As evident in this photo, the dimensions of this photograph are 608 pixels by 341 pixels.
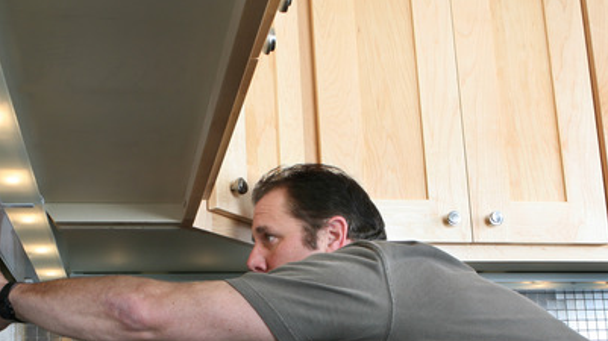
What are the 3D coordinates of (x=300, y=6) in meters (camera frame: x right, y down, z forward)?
(-0.01, -0.35, 2.06)

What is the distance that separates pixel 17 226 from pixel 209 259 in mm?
861

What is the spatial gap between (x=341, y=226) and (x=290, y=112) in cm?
51

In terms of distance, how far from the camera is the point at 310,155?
196 cm

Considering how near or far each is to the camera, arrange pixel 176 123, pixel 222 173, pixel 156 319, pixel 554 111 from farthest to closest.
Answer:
pixel 554 111
pixel 222 173
pixel 176 123
pixel 156 319

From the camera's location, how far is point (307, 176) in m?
1.54

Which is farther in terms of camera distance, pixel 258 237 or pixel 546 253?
pixel 546 253

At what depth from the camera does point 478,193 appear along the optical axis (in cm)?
205

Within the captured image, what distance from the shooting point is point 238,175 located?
1.84m

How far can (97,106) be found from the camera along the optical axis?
1180 millimetres

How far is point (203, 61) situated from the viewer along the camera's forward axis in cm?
106

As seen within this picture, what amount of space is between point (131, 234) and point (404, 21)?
0.78 meters

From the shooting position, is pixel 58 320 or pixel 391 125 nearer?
pixel 58 320

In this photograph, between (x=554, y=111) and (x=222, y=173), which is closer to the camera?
(x=222, y=173)

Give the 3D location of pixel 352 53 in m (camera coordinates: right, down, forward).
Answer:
(0.10, -0.25, 2.06)

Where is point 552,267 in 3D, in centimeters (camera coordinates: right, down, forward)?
(61, 24, 235)

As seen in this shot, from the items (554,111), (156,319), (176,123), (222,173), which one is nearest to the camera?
(156,319)

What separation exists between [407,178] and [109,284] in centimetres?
103

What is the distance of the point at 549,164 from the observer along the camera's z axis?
2132 millimetres

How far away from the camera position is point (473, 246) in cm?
205

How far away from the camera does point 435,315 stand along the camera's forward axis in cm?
114

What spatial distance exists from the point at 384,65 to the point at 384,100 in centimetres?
8

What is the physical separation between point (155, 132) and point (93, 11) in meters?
0.37
